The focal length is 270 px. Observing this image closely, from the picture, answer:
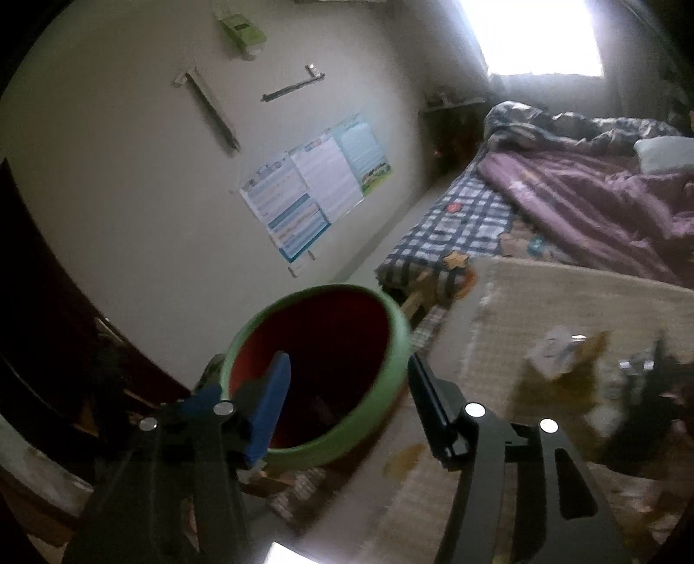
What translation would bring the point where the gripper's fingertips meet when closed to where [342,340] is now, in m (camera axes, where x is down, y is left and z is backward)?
(0.037, 0.008, -0.275)

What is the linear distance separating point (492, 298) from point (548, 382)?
0.146 m

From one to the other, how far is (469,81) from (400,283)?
240.3 cm

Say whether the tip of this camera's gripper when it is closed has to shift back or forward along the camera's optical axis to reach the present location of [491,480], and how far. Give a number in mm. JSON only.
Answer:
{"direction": "back", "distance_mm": 84}

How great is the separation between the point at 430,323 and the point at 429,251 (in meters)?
0.270

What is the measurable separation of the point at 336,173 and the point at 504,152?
109.0 centimetres

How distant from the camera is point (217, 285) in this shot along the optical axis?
132.7 centimetres

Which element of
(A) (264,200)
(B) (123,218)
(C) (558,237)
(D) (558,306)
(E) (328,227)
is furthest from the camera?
(E) (328,227)

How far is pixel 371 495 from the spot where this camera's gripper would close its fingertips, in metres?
0.171

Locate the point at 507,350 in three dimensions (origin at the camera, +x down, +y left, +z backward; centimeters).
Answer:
(6.1, -17.0, -24.2)

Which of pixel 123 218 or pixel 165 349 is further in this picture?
pixel 165 349

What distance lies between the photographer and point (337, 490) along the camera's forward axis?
217 mm

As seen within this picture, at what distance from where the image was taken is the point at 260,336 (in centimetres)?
37.1

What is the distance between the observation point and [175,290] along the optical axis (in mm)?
1170

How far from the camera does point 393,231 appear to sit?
83.98 inches

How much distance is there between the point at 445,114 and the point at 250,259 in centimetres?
236.7

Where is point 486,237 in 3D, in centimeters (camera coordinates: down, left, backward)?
(-19.6, -50.3, -85.7)

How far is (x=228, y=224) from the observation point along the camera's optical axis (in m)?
1.302

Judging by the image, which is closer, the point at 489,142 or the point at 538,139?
the point at 538,139

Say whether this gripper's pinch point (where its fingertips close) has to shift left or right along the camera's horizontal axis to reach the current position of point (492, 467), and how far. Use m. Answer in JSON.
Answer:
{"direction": "right", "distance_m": 0.036}

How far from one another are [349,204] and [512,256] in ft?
4.245

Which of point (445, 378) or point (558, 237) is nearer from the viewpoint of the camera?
point (445, 378)

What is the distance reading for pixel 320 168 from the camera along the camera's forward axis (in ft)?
5.249

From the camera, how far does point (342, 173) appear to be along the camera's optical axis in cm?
172.3

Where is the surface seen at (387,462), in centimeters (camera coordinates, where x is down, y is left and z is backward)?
(16.4, -3.9, -21.8)

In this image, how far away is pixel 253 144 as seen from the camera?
1.274 meters

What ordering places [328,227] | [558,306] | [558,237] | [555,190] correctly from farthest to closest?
1. [328,227]
2. [555,190]
3. [558,237]
4. [558,306]
